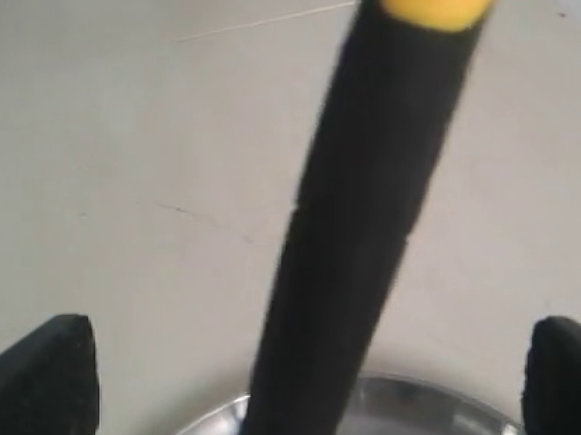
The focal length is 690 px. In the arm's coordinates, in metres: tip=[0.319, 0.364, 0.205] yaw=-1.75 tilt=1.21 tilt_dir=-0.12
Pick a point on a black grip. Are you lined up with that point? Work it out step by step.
Black grip: pixel (349, 269)
Spot straight below the gripper: below the picture
Error right in the picture ≈ 0.010 m
Error up in the picture ≈ -0.016 m (measured in the arm's xy plane; from this camera angle, the point appears above the landing spot)
Picture right, in the arm's axes = (cos(yaw), sin(yaw)) = (cos(-1.75), sin(-1.75)) = (-0.178, -0.984)
Picture up, in the arm's axes = (-sin(yaw), cos(yaw)) = (0.984, -0.178)
Move = error right × picture right + error up × picture up = 0.010 × (-0.178, -0.984) + (-0.016) × (0.984, -0.178) = (-0.018, -0.007) m
New position = tip + move = (0.319, 0.364) + (-0.018, -0.007) = (0.301, 0.357) m
Length of the move = √((-0.018)² + (-0.007)²) = 0.019 m
Lined up (within 0.02 m)? 0.019 < 0.02, so yes
